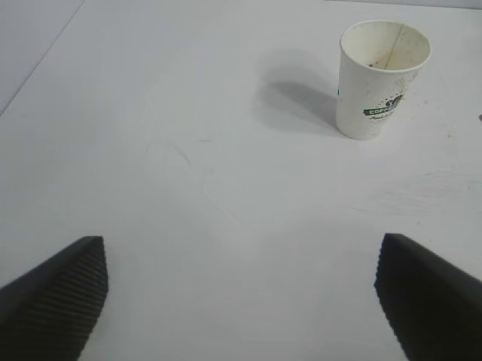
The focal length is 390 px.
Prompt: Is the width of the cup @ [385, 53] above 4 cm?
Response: Yes.

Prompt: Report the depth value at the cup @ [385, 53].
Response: 42.4 cm.

